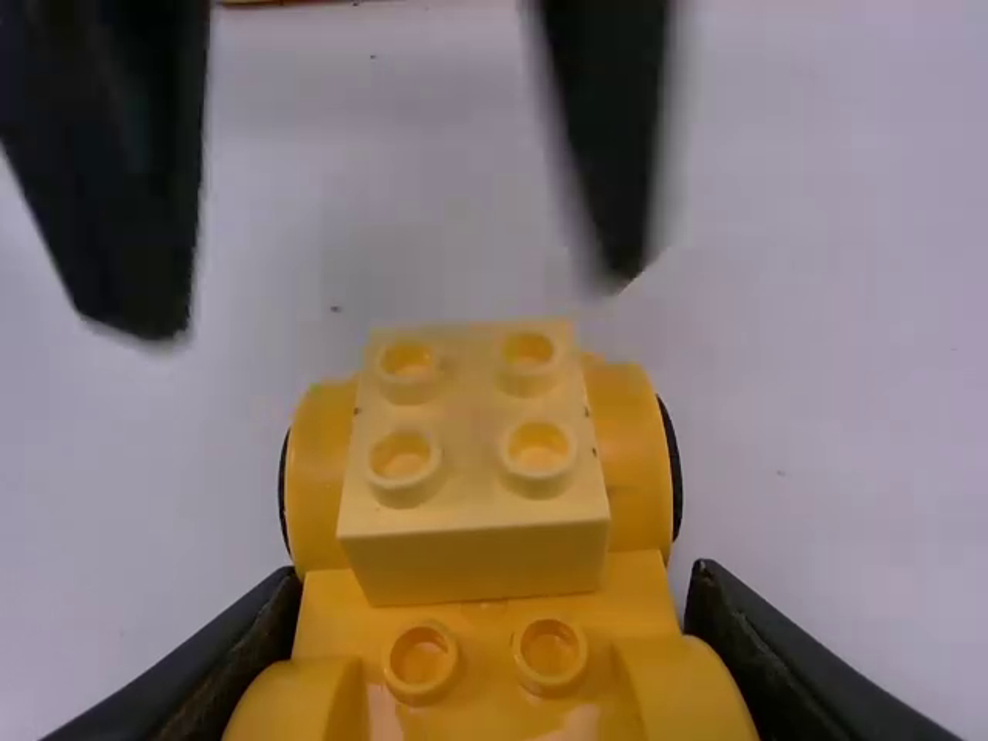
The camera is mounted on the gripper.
**Where does the black wheel at pixel (673, 454) sit, left or right, with respect to the gripper?**
right

**Give me the in-plane correction for aiming the gripper at the paler yellow block at pixel (474, 497).**
left: 0.00 meters and up: 0.03 meters

**Using the camera on my hand, how far up or down is the black wheel at pixel (673, 454) from where I point?**
up: 0.02 meters

